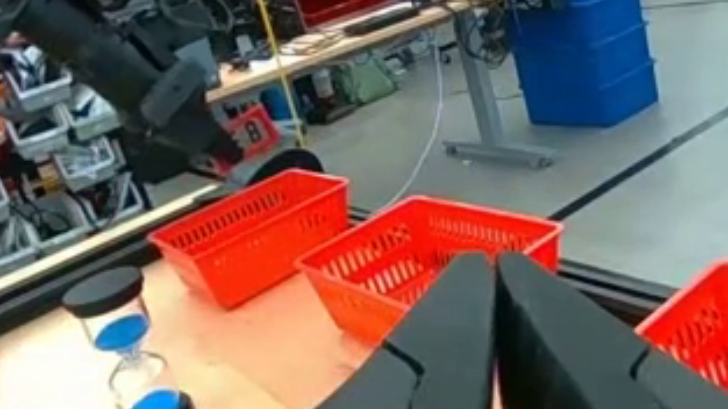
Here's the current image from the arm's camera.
depth of the spot at pixel 154,122
Answer in a sentence.
Answer:
The camera is separated from the spot at pixel 154,122 by 557 mm.
Which one is more distant from the lens: the spot at pixel 361,340 or the spot at pixel 652,359? Answer in a sentence.
Answer:
Seen from the camera, of the spot at pixel 361,340 and the spot at pixel 652,359 the further one is the spot at pixel 361,340.
Which is closer to the camera if you compare the spot at pixel 552,75 and the spot at pixel 147,266? Answer in a sentence.
Answer:
Between the spot at pixel 147,266 and the spot at pixel 552,75, the nearer to the camera turns out to be the spot at pixel 147,266.
What's the spatial distance between the spot at pixel 522,375 and the spot at pixel 147,266? Answer in a sentence.
Answer:
The estimated distance from the spot at pixel 147,266 to the spot at pixel 522,375 is 718 mm.
the depth at the spot at pixel 429,298? Answer in a sentence.
Answer:
The spot at pixel 429,298 is at a depth of 88 mm.
Estimate the camera's range to the spot at pixel 522,375. Answer in a sentence.
Answer:
The spot at pixel 522,375 lies at roughly 84 mm from the camera.
